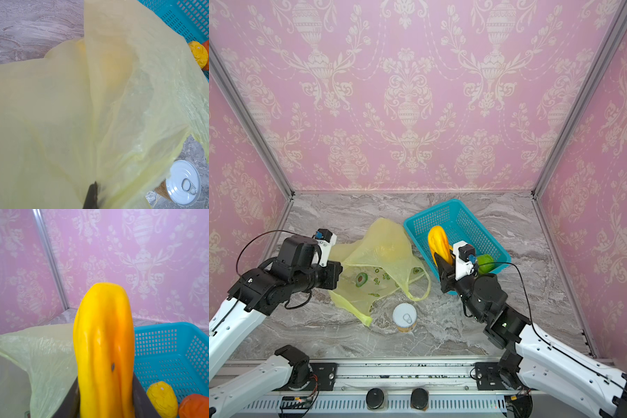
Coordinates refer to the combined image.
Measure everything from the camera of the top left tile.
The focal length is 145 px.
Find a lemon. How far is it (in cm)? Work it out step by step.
Location: (198, 53)
Edge pixels: (194, 40), (205, 64)
Size in the image = sqrt((205 - 194)^2 + (64 - 40)^2) = 26 px
Real size: about 5.9 cm
Depth = focal length * real size / size in the image = 145 * 5.9 / 26 = 32.9 cm
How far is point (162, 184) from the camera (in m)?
0.266
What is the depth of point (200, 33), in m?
0.435
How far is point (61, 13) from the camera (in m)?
0.359
